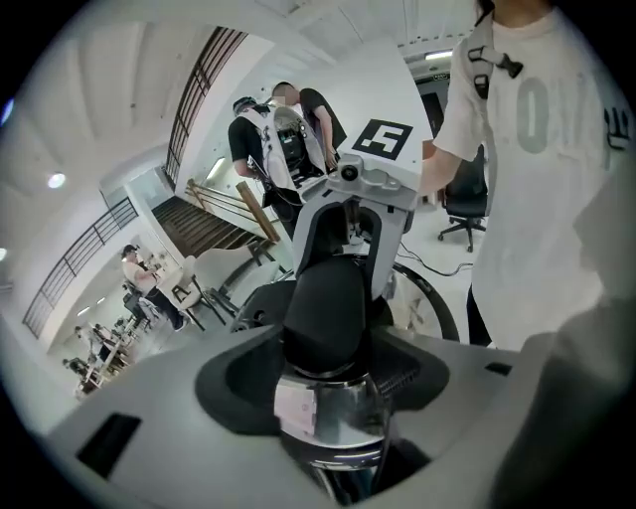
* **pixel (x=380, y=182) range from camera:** 0.13 meters
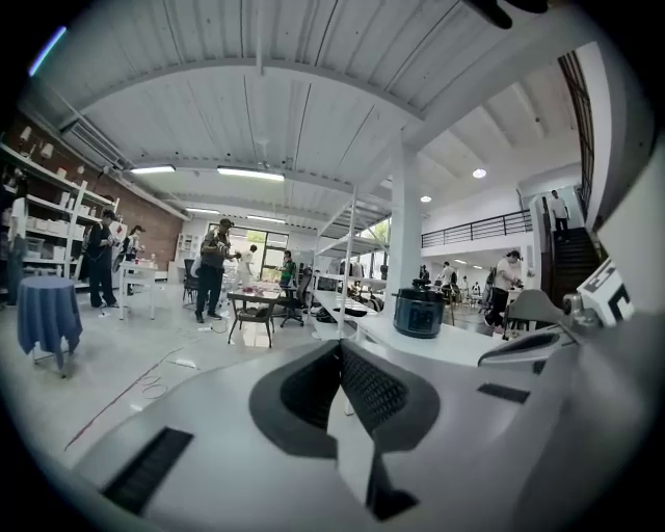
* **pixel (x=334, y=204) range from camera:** 4.01 meters
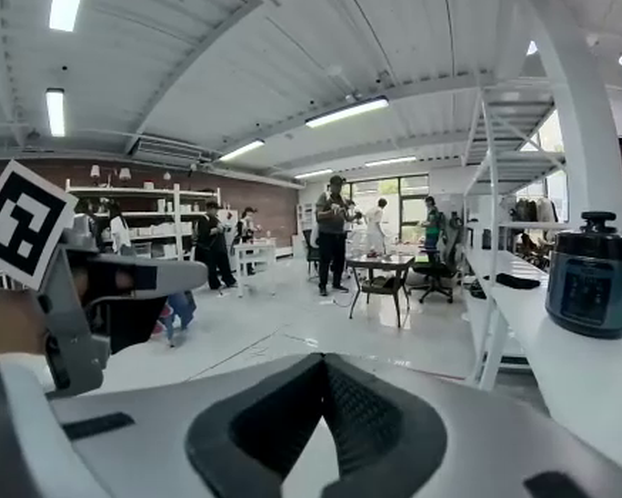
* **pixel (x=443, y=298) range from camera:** 2.57 meters
